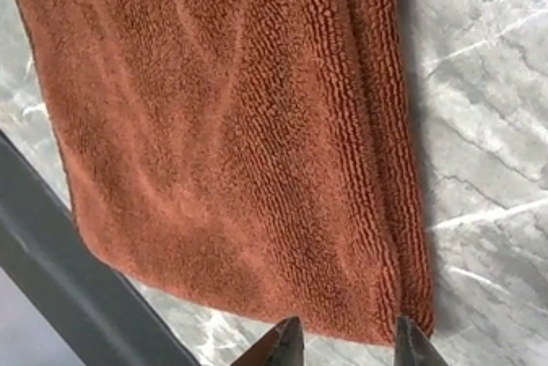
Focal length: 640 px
**Question:** The gripper needs to line up with the rust-brown towel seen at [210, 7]; what side-to-side move does that take? I need it in mm.
**Answer:** 37 millimetres left

**Question:** find the forward offset of the rust-brown towel from the fingertips along the gripper's axis
I need it in mm.
**Answer:** 76 millimetres

